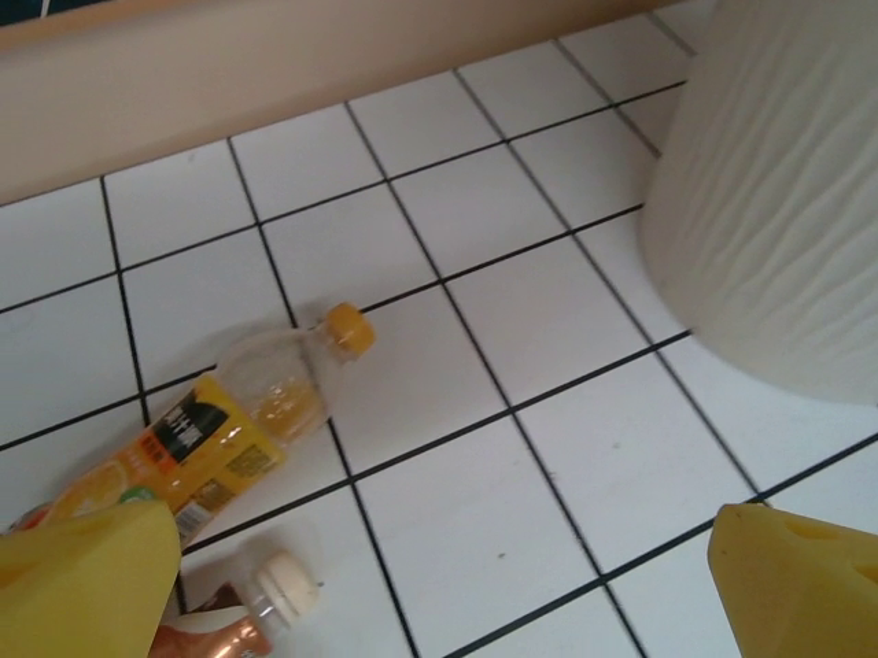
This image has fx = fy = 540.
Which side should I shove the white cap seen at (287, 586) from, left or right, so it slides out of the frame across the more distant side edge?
left
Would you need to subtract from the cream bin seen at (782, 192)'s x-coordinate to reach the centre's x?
yes
